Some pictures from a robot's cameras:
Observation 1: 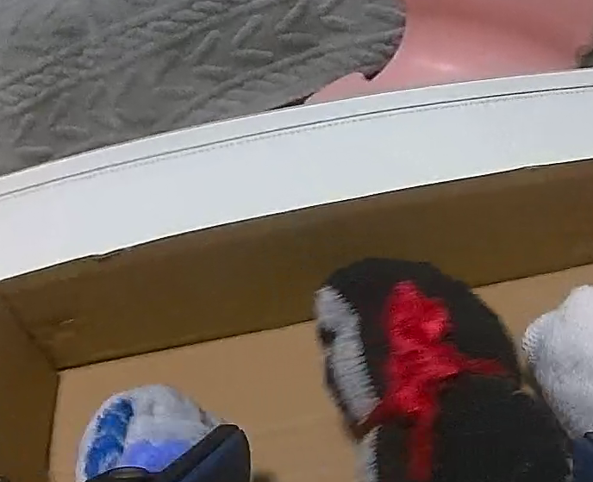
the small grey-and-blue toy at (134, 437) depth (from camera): 150 millimeters.
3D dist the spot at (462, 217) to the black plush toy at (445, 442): 90 millimeters.
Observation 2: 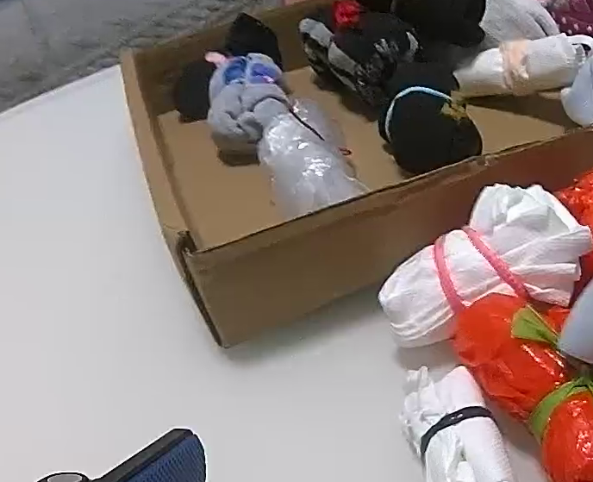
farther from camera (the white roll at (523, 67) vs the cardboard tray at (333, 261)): The white roll.
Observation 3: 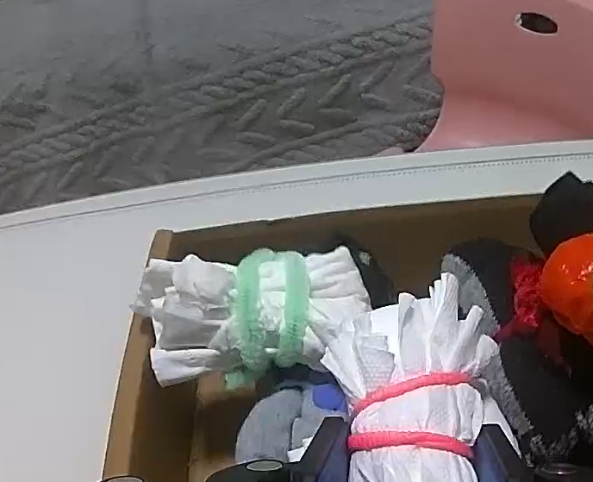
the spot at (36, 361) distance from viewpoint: 269 millimeters.
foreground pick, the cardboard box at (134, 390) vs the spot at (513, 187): The cardboard box at (134, 390).
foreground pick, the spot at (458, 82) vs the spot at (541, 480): The spot at (541, 480).
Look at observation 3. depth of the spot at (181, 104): 948 millimeters.
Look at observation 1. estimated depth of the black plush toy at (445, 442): 119 millimeters.
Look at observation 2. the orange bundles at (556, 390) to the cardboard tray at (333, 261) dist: 89 millimeters.
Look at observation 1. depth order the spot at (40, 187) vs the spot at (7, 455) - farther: The spot at (40, 187).
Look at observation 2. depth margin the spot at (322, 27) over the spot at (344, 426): 162 millimeters.
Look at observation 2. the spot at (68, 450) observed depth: 211 millimeters.
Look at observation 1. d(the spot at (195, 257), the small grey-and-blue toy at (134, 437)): 59 millimeters.
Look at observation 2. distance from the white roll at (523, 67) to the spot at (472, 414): 200 millimeters.
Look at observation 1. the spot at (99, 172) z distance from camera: 304 millimeters.
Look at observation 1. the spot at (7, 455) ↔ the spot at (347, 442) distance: 99 millimeters.
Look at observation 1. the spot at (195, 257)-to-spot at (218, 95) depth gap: 752 millimeters.
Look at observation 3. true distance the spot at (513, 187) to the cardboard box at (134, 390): 237 millimeters.
